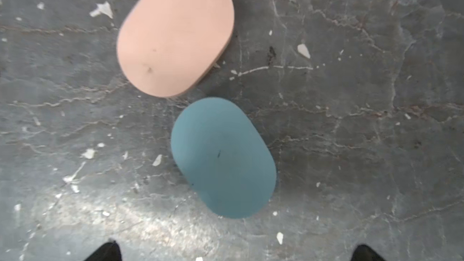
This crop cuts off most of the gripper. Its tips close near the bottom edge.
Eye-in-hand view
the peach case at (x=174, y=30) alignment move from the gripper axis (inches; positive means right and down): -1, -3
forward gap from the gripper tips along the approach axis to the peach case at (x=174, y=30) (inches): 2
